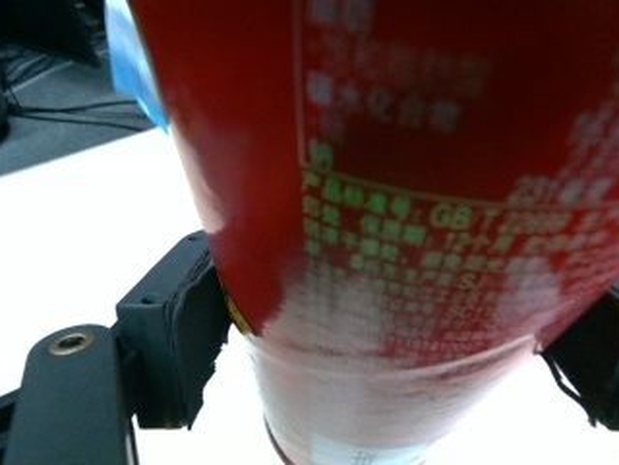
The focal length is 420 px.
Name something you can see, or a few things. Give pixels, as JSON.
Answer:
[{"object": "can", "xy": [434, 194]}]

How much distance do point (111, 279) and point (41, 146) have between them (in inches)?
55.09

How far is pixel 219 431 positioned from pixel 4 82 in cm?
203.1

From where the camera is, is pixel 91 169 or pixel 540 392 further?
pixel 91 169

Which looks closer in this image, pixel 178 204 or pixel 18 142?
pixel 178 204

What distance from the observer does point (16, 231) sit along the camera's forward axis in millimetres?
459

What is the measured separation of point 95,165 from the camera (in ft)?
1.69

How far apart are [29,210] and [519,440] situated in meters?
0.52

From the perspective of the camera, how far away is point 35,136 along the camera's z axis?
5.167ft

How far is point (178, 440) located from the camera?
0.32 metres

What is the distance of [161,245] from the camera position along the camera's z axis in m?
0.44

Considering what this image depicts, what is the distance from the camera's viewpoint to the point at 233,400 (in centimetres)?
33.7

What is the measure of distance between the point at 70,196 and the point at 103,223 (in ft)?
0.20

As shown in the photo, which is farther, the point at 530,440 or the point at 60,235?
the point at 60,235

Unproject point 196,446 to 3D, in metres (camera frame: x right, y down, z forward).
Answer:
(-0.084, 0.159, 0.318)

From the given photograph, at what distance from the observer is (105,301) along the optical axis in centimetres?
40.1

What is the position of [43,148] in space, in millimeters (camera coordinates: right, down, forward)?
(-927, -295, 1533)

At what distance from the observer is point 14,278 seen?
0.42 m
